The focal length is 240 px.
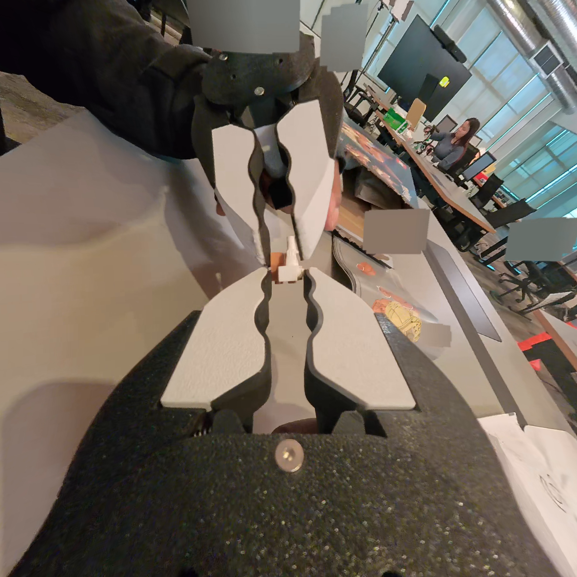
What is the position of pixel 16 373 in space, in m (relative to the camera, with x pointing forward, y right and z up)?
(0.120, -0.135, -0.043)

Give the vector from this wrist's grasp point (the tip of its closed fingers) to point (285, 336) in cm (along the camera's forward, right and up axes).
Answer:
(7.0, -0.3, -5.2)

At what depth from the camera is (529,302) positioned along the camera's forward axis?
4.148 meters

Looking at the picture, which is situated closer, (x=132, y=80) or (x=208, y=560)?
(x=208, y=560)

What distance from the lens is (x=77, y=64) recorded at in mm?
215

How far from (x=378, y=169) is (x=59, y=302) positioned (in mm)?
446

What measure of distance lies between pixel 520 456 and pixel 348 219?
0.358m

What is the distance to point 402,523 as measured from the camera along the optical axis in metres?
0.041

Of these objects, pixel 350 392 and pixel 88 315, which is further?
pixel 88 315

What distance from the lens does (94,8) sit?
20.6cm

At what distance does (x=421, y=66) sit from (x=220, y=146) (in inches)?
243.75

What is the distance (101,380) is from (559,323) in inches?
79.59

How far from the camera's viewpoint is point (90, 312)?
151 millimetres

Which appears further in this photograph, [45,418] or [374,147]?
[374,147]

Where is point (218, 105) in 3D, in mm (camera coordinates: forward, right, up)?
(154, -45, 116)

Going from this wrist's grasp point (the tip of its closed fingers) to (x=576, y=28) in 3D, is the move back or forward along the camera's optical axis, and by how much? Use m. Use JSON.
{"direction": "forward", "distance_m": 3.271}

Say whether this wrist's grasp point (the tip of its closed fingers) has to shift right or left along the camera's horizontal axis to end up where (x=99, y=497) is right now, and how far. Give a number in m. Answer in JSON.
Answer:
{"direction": "left", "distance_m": 0.036}

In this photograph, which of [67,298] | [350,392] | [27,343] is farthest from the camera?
[67,298]

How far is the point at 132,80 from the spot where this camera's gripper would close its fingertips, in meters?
0.242

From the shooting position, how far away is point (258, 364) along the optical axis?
73mm

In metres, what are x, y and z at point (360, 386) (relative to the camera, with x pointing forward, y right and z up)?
(0.068, 0.020, -0.027)

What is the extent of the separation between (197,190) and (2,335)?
0.201 meters

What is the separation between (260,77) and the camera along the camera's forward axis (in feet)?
0.483

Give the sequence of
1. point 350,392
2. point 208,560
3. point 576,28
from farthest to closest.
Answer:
point 576,28
point 350,392
point 208,560

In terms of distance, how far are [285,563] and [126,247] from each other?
0.209m

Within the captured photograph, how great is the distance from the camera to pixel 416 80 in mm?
4459

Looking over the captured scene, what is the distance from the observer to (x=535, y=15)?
3.974 m
